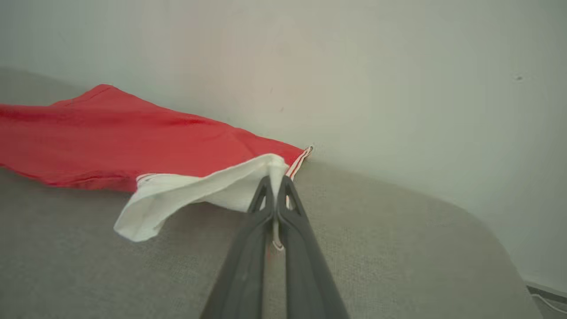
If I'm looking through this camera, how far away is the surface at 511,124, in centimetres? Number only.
36.9
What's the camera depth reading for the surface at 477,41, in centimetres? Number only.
31.6
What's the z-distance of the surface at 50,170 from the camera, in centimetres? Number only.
23.2
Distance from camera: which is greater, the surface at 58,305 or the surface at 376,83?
surface at 376,83
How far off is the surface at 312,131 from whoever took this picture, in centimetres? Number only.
46.6
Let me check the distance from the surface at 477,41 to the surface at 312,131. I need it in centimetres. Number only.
30.5
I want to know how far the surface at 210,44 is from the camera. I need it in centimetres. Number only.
40.9
